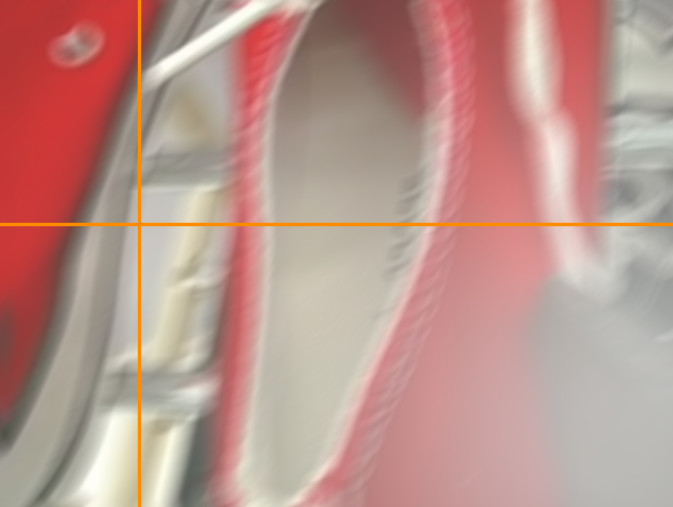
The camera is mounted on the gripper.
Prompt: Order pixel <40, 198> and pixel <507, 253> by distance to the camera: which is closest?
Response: Checking pixel <40, 198> against pixel <507, 253>, the one with less depth is pixel <507, 253>.

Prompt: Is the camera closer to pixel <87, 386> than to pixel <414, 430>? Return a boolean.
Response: False

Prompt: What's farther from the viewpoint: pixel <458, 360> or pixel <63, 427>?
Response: Looking at pixel <458, 360> and pixel <63, 427>, the one further back is pixel <63, 427>.

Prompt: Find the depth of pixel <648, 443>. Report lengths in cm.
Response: Pixel <648, 443> sits 10.3 centimeters from the camera.

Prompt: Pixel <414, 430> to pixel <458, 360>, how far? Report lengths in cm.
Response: A string stretched from pixel <414, 430> to pixel <458, 360> would measure 1.1 centimeters.

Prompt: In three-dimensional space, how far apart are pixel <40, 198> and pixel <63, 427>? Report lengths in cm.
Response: The vector from pixel <40, 198> to pixel <63, 427> has a length of 4.7 centimeters.

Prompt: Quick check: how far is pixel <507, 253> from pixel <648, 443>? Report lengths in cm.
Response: The Euclidean distance from pixel <507, 253> to pixel <648, 443> measures 4.6 centimeters.

